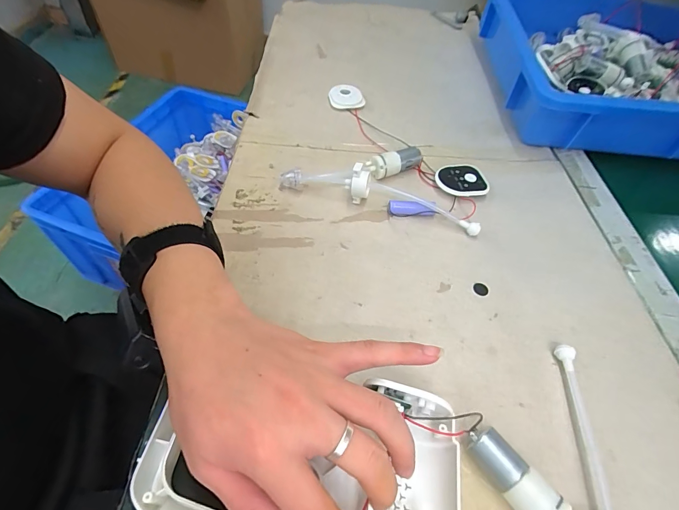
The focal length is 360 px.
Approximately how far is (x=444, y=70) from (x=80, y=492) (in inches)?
30.60

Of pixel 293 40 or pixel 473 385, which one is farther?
pixel 293 40

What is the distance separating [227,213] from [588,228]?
38.6 centimetres

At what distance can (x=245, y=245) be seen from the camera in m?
0.341

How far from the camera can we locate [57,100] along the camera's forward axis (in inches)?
9.79

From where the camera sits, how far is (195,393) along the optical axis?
17.8cm

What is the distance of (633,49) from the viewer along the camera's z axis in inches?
19.50

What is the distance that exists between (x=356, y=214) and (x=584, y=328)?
23.3 cm

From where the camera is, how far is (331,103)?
1.723 feet

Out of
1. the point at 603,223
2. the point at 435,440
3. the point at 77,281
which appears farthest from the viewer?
the point at 77,281

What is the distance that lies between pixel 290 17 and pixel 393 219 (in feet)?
2.017

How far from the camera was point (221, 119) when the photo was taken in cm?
103.5

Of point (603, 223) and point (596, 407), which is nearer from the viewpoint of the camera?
point (596, 407)

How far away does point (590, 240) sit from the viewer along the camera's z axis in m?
0.377

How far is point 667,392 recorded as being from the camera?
276 millimetres

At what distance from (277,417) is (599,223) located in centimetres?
40.6

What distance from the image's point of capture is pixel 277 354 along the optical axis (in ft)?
0.638

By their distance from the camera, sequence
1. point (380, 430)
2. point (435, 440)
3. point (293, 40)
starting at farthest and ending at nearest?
point (293, 40)
point (435, 440)
point (380, 430)

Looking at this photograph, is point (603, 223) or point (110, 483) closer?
point (110, 483)

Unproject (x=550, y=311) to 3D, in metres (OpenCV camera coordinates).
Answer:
(0.189, 0.051, 0.321)

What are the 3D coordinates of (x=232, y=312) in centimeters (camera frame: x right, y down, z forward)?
(-6.4, 3.5, 21.4)

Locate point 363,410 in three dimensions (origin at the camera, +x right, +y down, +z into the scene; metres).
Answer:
(0.012, 0.079, 0.181)

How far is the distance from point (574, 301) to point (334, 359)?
0.254 meters
